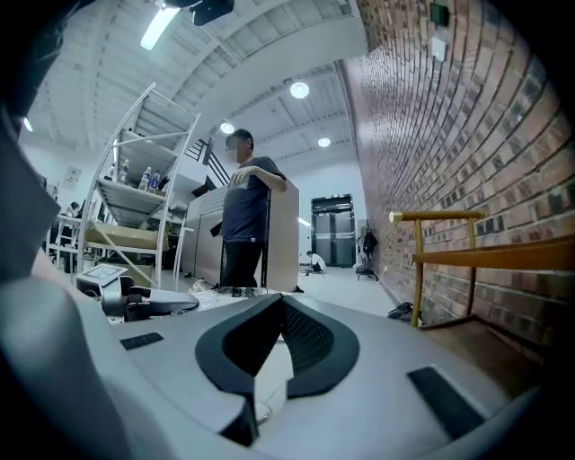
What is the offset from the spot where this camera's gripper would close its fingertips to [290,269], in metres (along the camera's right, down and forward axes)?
(0.120, 0.555, 1.833)

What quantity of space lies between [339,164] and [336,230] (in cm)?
304.1

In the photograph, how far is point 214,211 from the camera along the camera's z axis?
7.569ft

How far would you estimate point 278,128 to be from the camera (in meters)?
5.15

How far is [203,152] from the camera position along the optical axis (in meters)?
3.67

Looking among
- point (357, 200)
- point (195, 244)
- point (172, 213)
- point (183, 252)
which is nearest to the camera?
point (195, 244)

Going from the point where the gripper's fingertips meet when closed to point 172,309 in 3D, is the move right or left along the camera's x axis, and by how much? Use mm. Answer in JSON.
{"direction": "left", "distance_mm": 150}

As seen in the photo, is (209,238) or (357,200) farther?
(357,200)

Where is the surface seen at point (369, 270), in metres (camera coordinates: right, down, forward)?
(2.110, 1.051, 2.890)

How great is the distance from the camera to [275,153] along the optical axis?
261.58 inches

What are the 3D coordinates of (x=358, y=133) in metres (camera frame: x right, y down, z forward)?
(2.274, -2.827, 3.265)

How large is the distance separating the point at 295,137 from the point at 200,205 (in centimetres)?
521.2

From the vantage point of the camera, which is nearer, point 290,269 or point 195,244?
point 290,269

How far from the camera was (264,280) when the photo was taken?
4.734 feet

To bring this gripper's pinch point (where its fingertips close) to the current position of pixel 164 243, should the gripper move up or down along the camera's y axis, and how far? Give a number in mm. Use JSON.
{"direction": "down", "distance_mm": 74}

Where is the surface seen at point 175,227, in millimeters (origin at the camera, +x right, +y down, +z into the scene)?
(-3396, 1, 3644)

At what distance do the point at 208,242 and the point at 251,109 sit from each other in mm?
4901

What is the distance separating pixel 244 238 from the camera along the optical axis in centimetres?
76.5

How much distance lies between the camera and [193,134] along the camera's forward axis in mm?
1668

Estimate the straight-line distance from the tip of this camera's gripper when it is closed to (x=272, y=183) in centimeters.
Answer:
76.3

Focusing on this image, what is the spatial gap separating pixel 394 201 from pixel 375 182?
1353 mm

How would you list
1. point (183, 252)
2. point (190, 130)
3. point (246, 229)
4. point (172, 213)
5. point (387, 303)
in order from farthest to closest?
1. point (172, 213)
2. point (183, 252)
3. point (387, 303)
4. point (190, 130)
5. point (246, 229)

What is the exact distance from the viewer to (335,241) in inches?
213.14

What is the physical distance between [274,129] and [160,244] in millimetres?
6262

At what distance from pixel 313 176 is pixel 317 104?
3.13 m

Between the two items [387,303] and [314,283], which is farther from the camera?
[314,283]

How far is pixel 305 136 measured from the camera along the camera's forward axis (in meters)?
5.43
